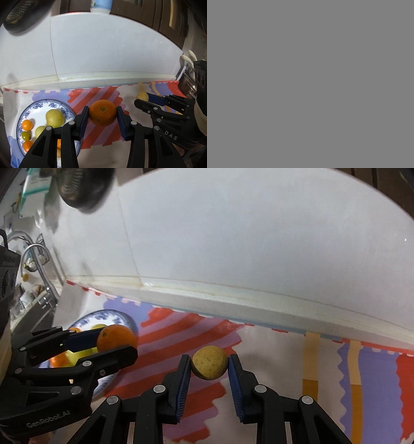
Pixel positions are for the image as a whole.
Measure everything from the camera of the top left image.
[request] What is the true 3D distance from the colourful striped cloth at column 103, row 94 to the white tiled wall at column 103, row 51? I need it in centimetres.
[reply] About 14.0 cm.
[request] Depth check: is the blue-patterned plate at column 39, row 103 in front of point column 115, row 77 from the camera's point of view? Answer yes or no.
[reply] Yes.
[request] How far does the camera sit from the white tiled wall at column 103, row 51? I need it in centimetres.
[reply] About 21.7 cm.
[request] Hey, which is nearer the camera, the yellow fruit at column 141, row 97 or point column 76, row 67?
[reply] The yellow fruit at column 141, row 97.
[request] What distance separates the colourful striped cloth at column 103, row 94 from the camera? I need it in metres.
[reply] About 0.271 m.
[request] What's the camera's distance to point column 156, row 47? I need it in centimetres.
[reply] About 22.7 cm.
